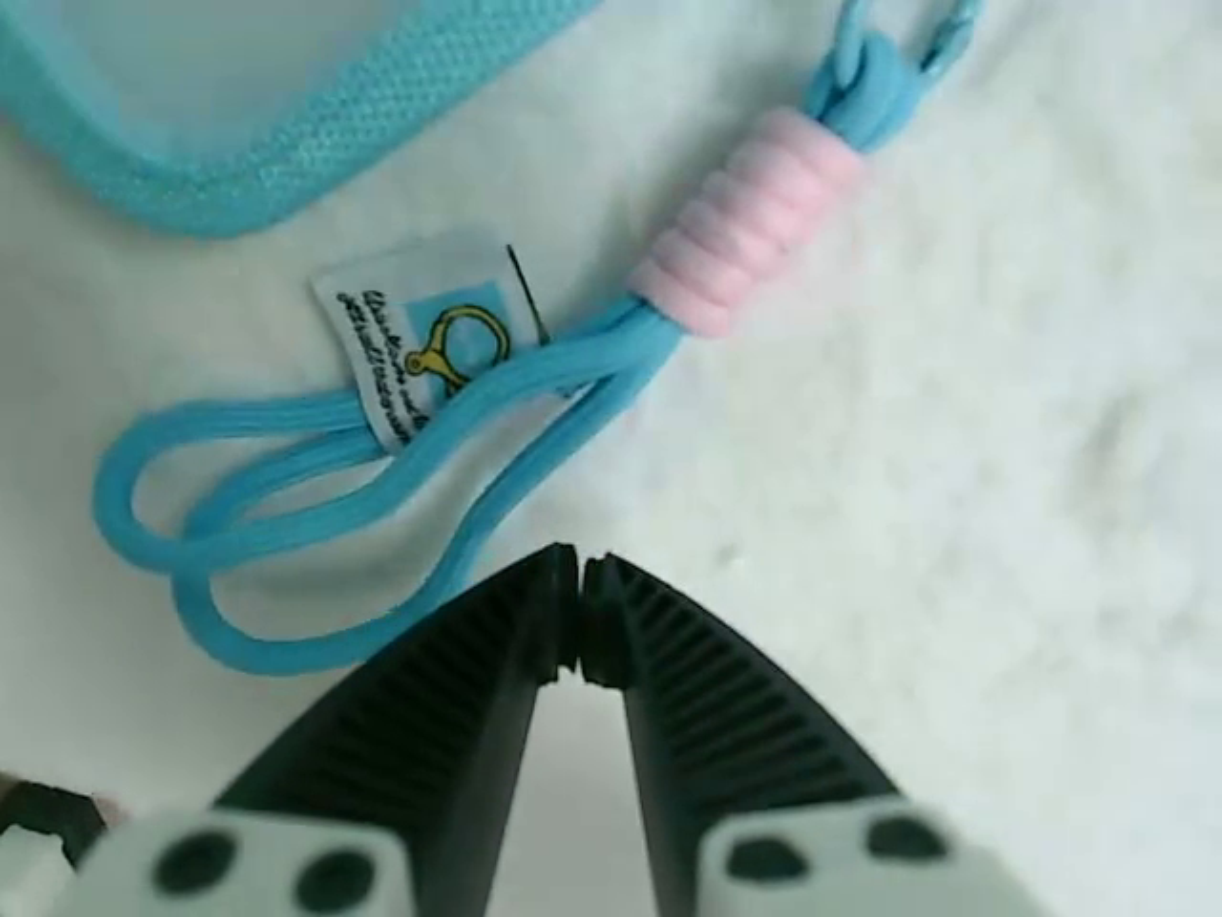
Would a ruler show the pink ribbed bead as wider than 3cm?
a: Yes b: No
b
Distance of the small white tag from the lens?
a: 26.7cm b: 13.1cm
b
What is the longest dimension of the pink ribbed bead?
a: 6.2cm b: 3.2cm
b
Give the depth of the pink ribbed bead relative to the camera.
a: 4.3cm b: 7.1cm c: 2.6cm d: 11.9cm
d
